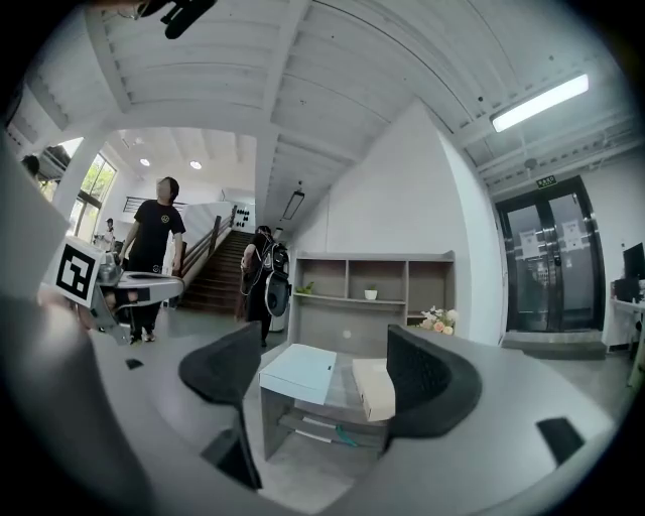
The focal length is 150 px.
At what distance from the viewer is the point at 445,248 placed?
2.511 feet

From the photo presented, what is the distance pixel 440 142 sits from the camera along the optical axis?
2.625 feet

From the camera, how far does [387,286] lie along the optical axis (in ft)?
2.72

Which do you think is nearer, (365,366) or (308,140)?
(365,366)

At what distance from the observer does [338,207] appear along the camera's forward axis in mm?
2274

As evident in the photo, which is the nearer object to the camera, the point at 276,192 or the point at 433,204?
the point at 433,204

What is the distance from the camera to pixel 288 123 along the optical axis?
1.41 metres

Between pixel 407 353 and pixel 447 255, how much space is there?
0.86 meters

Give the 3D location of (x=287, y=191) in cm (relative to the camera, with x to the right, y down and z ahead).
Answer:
(-71.7, -125.5, 296.0)

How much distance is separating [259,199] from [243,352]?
3.36m

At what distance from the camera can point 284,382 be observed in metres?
0.41

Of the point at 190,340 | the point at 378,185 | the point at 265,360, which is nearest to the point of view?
the point at 190,340

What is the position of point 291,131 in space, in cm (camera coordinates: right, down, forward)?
(-34.4, -135.5, 141.3)

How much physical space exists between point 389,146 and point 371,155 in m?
0.32

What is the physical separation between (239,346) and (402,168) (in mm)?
1546

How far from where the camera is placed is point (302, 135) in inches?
57.50

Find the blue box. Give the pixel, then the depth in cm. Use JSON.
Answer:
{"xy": [300, 369], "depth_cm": 51.0}

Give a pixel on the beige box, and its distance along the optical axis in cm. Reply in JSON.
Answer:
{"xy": [371, 388], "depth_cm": 40.2}

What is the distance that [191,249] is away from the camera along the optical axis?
2.79 meters
